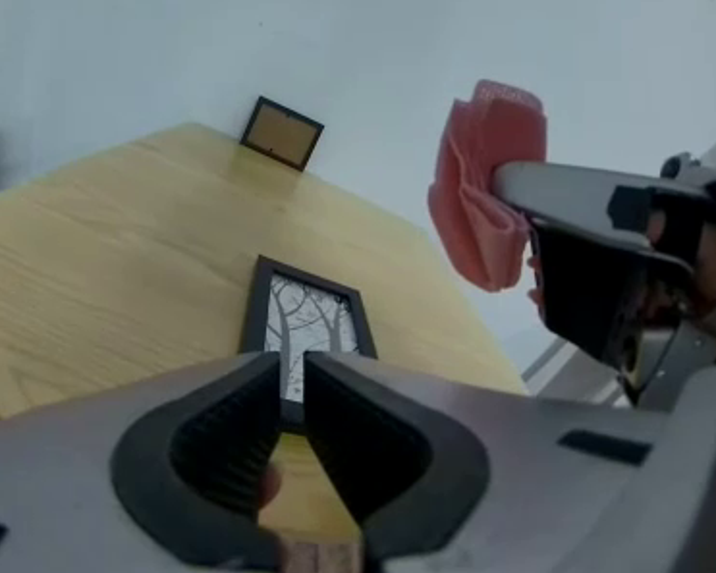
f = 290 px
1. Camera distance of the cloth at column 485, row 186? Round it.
Maybe 14 cm.
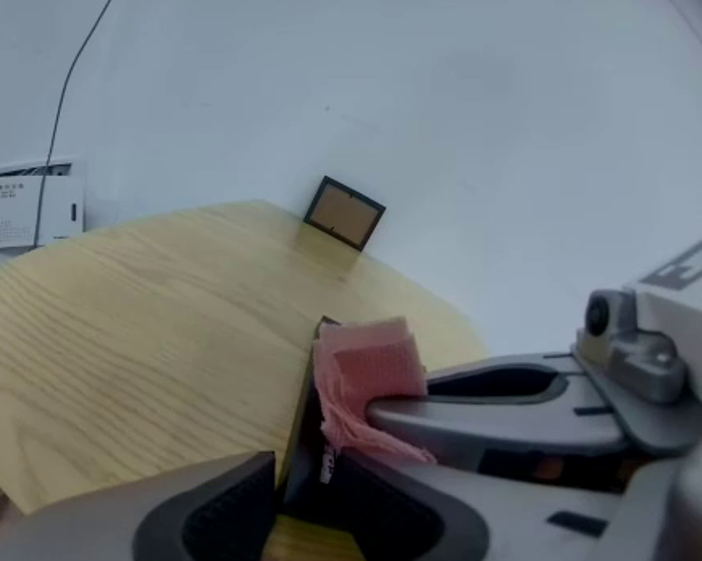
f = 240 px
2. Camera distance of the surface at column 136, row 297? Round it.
Maybe 13 cm.
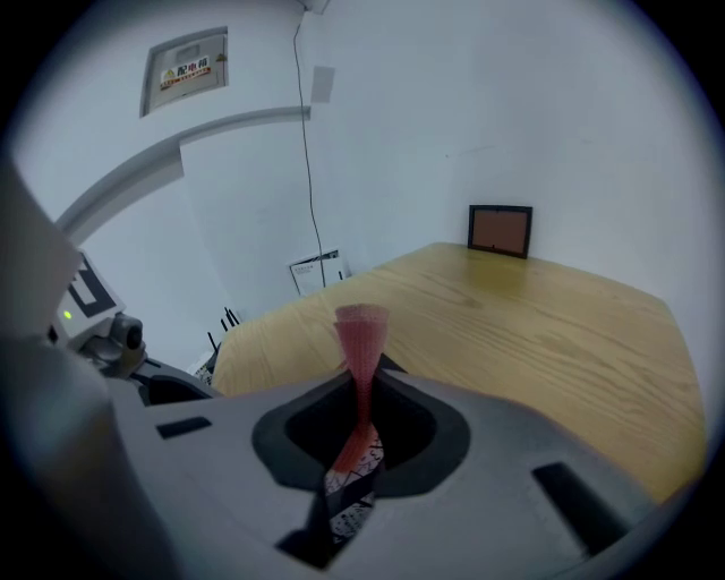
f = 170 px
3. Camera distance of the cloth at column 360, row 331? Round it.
Maybe 10 cm.
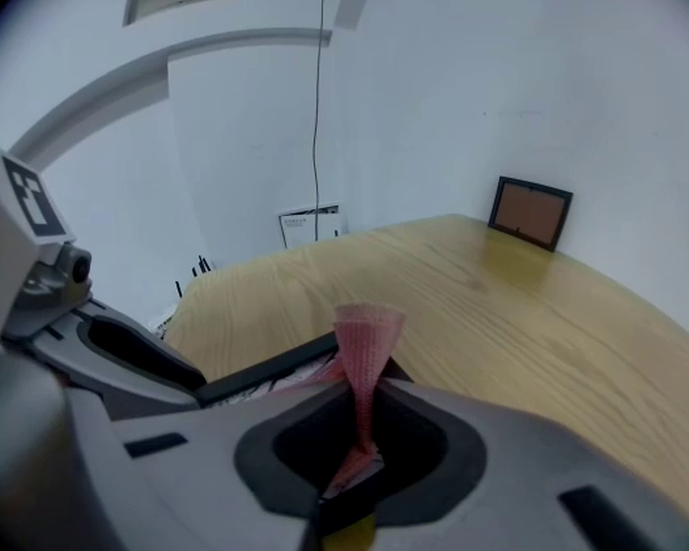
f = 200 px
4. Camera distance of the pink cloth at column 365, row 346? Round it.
Maybe 10 cm.
